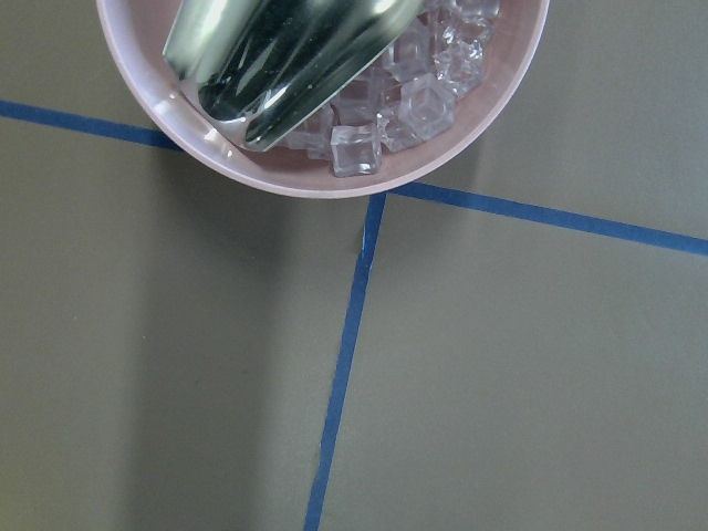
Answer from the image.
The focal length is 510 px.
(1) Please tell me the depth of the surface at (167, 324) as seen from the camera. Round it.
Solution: About 33 centimeters.
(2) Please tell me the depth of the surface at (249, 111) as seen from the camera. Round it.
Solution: About 26 centimeters.
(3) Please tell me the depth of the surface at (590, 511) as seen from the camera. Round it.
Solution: About 35 centimeters.
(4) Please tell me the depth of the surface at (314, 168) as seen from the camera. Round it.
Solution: About 28 centimeters.
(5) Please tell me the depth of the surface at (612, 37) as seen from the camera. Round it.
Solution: About 32 centimeters.
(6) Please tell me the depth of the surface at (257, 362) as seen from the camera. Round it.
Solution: About 34 centimeters.
